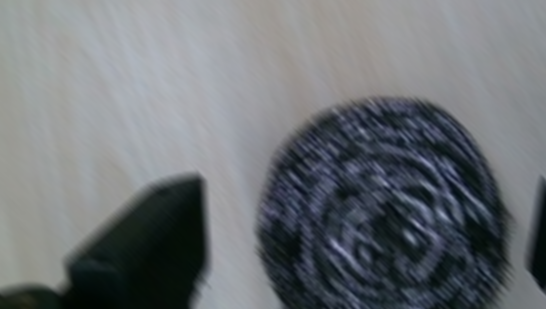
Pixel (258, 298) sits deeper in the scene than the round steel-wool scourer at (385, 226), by 4.1 cm.
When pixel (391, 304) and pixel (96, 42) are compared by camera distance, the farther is pixel (96, 42).
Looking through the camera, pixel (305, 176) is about 9.7 cm away.
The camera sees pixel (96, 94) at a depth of 14.5 cm.
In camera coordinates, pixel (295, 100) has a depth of 13.4 cm.
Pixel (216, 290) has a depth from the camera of 13.3 cm.
